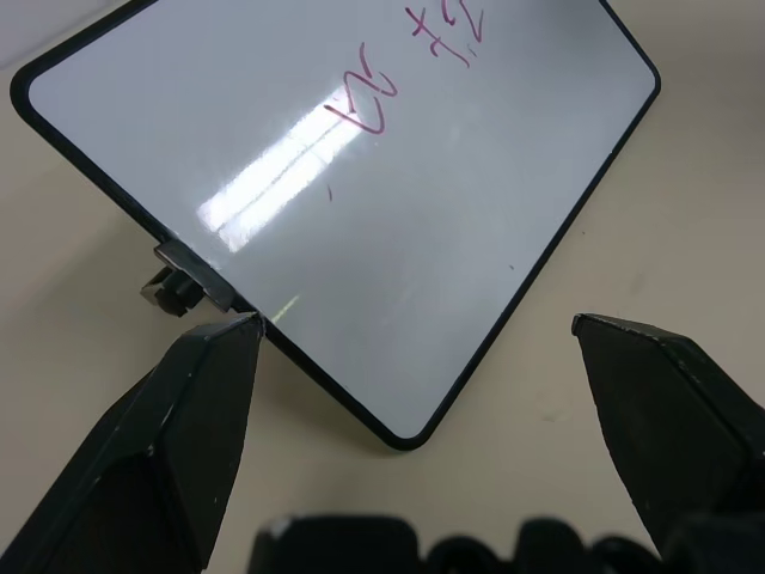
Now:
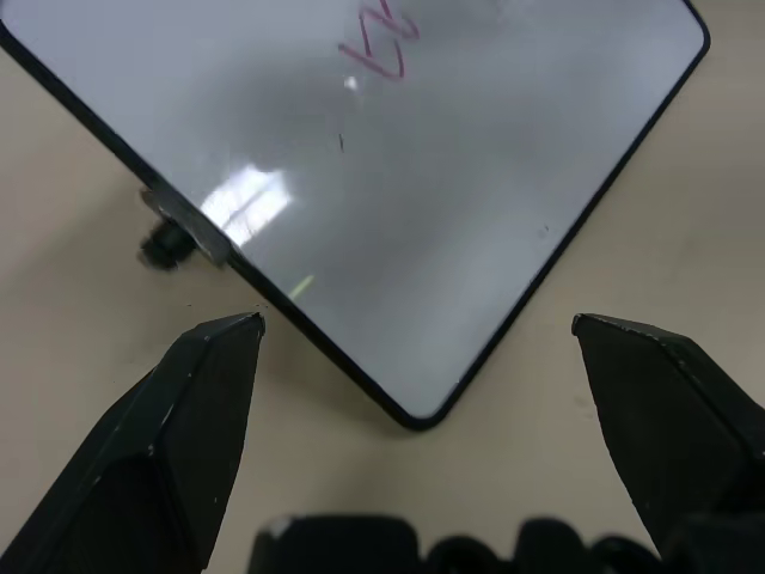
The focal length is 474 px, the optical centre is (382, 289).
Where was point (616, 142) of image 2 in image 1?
[577, 181]
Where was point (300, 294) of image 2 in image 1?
[296, 332]
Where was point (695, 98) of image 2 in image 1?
[649, 137]
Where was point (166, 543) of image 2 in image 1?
on the gripper
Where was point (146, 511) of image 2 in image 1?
on the gripper
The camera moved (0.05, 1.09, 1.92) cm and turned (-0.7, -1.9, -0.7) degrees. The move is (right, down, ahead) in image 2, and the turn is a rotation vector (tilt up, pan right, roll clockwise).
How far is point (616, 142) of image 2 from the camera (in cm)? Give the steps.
In image 1: (577, 181)
Lens distortion: small
With the camera's turn undone = (577, 181) rotated by (0.7, 1.9, 0.7) degrees = (598, 176)
Parallax in y = 176 - 142 = 34 px
Pixels from centre = 176 - 289 = -113 px
Depth = (focal length × move down - pixels from centre × move ahead) / parallax = (474 × 1.09 - (-113) × 1.92) / 34 = (516.66 - (-216.96)) / 34 = 733.62 / 34 = 21.6 cm
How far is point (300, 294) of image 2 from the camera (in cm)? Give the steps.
In image 1: (296, 332)
Lens distortion: small
With the camera's turn undone = (296, 332) rotated by (0.7, 1.9, 0.7) degrees = (312, 325)
Parallax in y = 325 - 294 = 31 px
Pixels from centre = 325 - 289 = 36 px
Depth = (focal length × move down - pixels from centre × move ahead) / parallax = (474 × 1.09 - 36 × 1.92) / 31 = (516.66 - 69.12) / 31 = 447.54 / 31 = 14.4 cm
